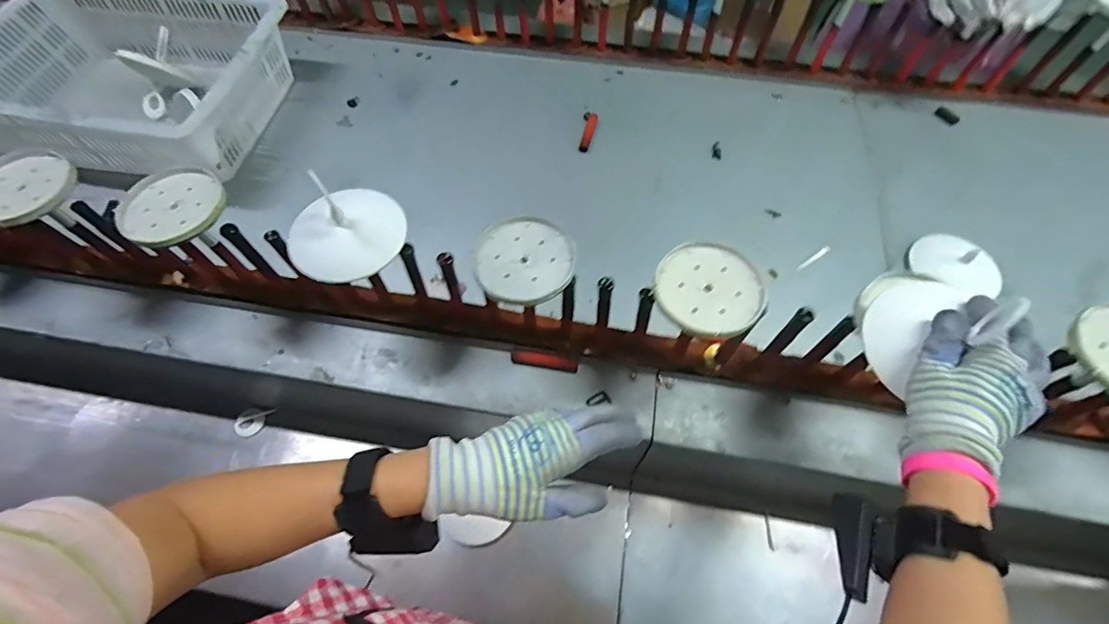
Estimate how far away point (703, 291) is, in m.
0.490
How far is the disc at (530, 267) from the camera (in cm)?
51.9
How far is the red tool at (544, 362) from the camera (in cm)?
65.0
